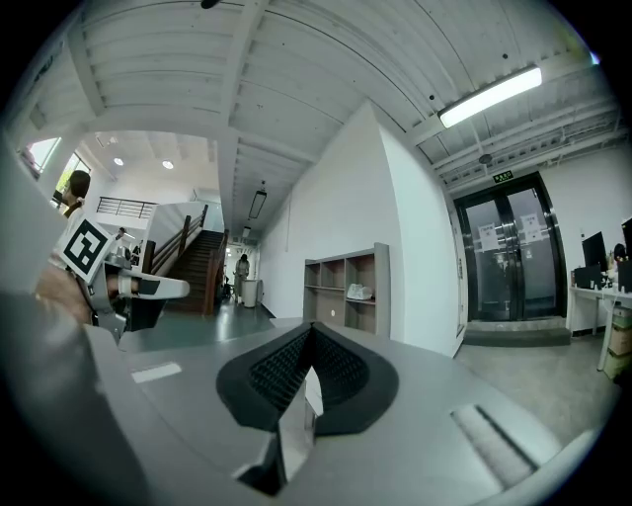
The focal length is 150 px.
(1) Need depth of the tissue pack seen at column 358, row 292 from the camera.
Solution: 87.0 centimeters
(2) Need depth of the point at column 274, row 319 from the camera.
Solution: 128.5 centimeters
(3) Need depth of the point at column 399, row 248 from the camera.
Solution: 77.7 centimeters
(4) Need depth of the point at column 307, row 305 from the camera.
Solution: 144.0 centimeters
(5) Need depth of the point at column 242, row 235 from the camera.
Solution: 542.7 centimeters
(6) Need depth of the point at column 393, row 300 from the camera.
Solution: 75.7 centimeters
